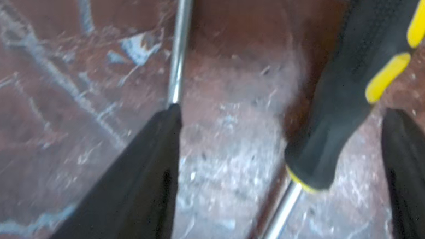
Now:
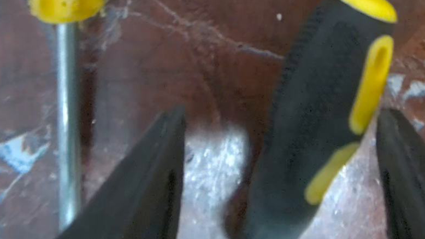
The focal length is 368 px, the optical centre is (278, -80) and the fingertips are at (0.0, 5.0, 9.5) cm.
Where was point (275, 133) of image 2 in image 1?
[344, 42]
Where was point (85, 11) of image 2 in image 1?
out of view
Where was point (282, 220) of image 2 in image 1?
[345, 111]
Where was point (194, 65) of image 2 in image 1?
out of view
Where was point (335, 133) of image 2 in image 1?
[395, 43]
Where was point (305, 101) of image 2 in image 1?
[374, 15]
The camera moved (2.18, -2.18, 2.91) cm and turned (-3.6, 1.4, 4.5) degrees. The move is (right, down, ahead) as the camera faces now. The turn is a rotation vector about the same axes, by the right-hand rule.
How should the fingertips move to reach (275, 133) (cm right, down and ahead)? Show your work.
Same point in image 1: (344, 42)
Lens distortion: small
With the camera's turn undone = (344, 42) rotated by (3.6, -1.4, -4.5) degrees = (342, 11)
Shift in y = 11 - 133 = -122 px
Pixels from centre = 11 - (-80) = 91 px
Depth = (focal length × move down - pixels from centre × move ahead) / shift = (368 × (-2.18) - 91 × 2.91) / (-122) = (-802.24 - 264.81) / (-122) = -1067.05 / (-122) = 8.7 cm
Right of the camera ≈ -0.1 cm
Down from the camera ≈ 4.7 cm
Offset = (right, down, depth) - fingertips = (-0.1, 4.7, 8.7) - (0.0, 5.0, 9.5) = (-0.1, -0.3, -0.8) cm
Between the fingers? yes
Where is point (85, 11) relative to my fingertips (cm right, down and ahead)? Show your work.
Same point in image 1: out of view, so can't triangulate
Depth by eye ≈ 8.8 cm
Right of the camera ≈ -4.6 cm
Down from the camera ≈ 2.0 cm
Offset = (right, down, depth) - fingertips = (-4.6, 2.0, 8.8) - (0.0, 5.0, 9.5) = (-4.6, -3.0, -0.7) cm
Between the fingers? no
